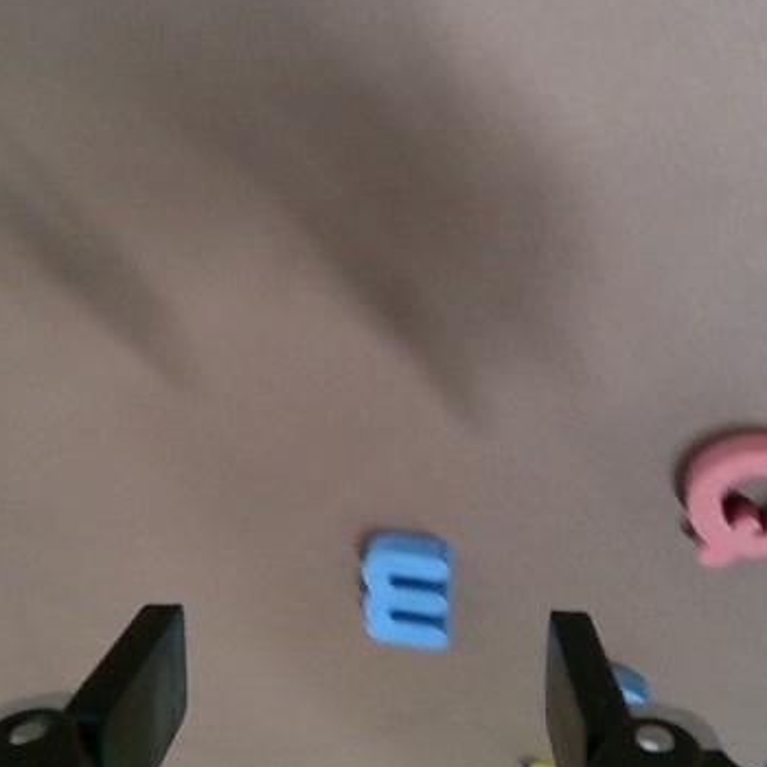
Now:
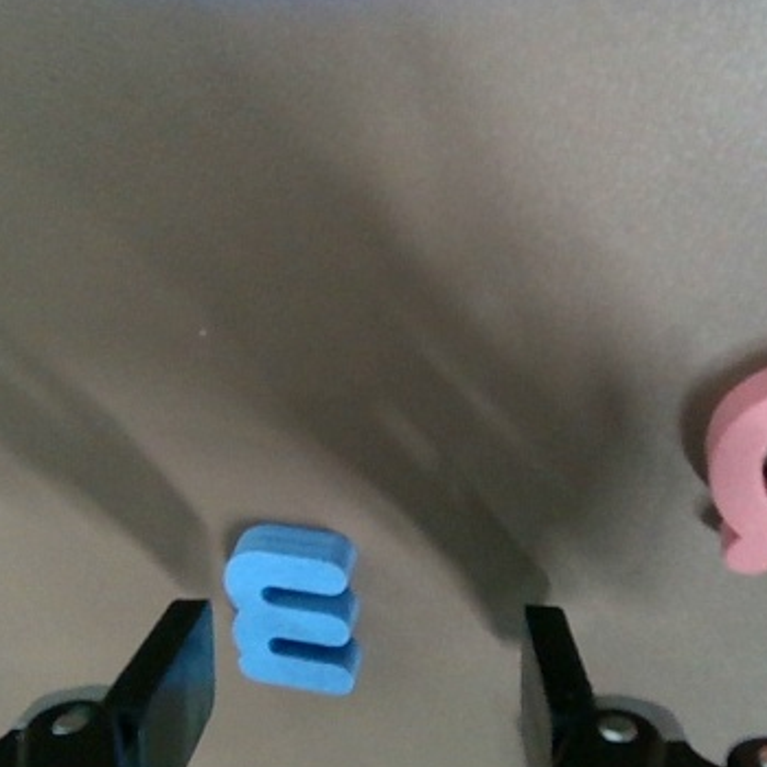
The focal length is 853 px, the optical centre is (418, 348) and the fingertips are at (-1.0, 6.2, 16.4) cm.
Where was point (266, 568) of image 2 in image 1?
[390, 562]
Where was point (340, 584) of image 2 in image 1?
[442, 573]
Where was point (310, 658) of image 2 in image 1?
[418, 624]
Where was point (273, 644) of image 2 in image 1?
[393, 614]
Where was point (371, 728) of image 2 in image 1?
[455, 673]
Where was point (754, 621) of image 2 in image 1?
[716, 597]
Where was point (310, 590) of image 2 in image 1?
[420, 577]
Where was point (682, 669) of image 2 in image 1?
[669, 628]
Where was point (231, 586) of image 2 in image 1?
[365, 573]
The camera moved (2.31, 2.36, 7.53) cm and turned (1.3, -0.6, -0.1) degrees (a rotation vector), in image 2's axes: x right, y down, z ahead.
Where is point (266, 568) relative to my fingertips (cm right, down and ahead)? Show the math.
In image 1: (390, 562)
Lens distortion: small
With the camera's turn undone = (390, 562) rotated by (-1.3, 0.6, 0.1) degrees = (398, 583)
Shift in x = 398 - 266 = 132 px
Pixels from centre = 398 - 418 = -20 px
Depth = (focal length * move right - pixels from centre * move ahead) / shift = (853 * 2.31 - (-20) * 7.53) / 132 = (1970.43 - (-150.6)) / 132 = 2121.03 / 132 = 16.1 cm
Right of the camera = (x - centre x) * depth / focal length = (266 - 418) * 16.1 / 853 = -2.9 cm
Down from the camera = (y - centre y) * depth / focal length = (568 - 348) * 16.1 / 853 = 4.2 cm
Offset = (right, down, depth) - fingertips = (-2.9, 4.2, 16.1) - (-1.0, 6.2, 16.4) = (-1.9, -2.0, -0.3) cm
Would the fingertips close on that exact spot? no
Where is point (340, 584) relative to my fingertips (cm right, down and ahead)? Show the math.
In image 1: (442, 573)
Lens distortion: small
With the camera's turn undone = (442, 573) rotated by (-1.3, 0.6, 0.1) degrees = (451, 594)
Shift in x = 451 - 340 = 111 px
Pixels from centre = 451 - 418 = 33 px
Depth = (focal length * move right - pixels from centre * move ahead) / shift = (853 * 2.31 - 33 * 7.53) / 111 = (1970.43 - 248.49) / 111 = 1721.94 / 111 = 15.5 cm
Right of the camera = (x - centre x) * depth / focal length = (340 - 418) * 15.5 / 853 = -1.4 cm
Down from the camera = (y - centre y) * depth / focal length = (584 - 348) * 15.5 / 853 = 4.3 cm
Offset = (right, down, depth) - fingertips = (-1.4, 4.3, 15.5) - (-1.0, 6.2, 16.4) = (-0.4, -1.9, -0.9) cm
Would the fingertips close on that exact spot? no
